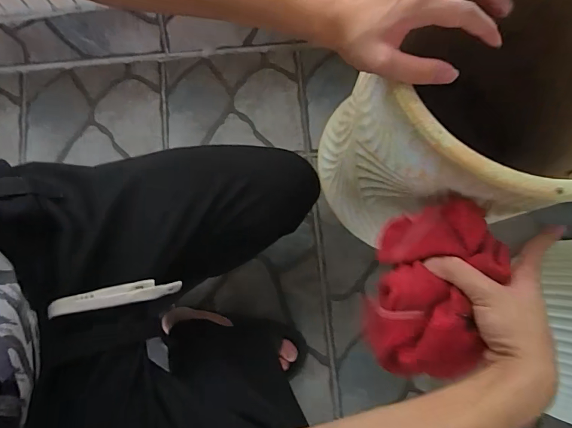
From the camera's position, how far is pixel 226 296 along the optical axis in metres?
0.775

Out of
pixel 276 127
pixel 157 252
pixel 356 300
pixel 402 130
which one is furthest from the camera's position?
pixel 276 127

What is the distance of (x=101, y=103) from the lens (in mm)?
837

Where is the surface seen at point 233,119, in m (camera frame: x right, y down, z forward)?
(-0.115, -0.208, 0.836)

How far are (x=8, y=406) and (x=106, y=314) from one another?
16.4cm

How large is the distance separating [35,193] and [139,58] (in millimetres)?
518

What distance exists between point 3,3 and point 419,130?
0.907 metres

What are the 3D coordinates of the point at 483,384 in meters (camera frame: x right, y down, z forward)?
(0.147, 0.127, 0.284)

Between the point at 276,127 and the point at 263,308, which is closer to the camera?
the point at 263,308

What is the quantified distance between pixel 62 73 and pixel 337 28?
2.554 ft

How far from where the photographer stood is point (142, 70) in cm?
84.8

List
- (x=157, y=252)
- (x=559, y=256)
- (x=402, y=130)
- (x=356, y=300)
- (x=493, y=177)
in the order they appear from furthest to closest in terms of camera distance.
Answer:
1. (x=356, y=300)
2. (x=559, y=256)
3. (x=157, y=252)
4. (x=402, y=130)
5. (x=493, y=177)

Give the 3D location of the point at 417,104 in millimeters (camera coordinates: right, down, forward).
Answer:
(115, -95, 331)

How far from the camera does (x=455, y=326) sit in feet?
1.045

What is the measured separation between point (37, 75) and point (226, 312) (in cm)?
68.2

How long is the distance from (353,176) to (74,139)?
0.625 metres

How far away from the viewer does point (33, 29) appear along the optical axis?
2.711ft

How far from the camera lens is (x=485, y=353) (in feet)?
1.053

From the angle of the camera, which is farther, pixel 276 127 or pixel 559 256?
pixel 276 127

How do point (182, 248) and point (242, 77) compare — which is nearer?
point (182, 248)

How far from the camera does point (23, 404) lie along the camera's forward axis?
255mm

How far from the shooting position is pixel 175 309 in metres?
0.691

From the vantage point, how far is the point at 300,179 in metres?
0.575
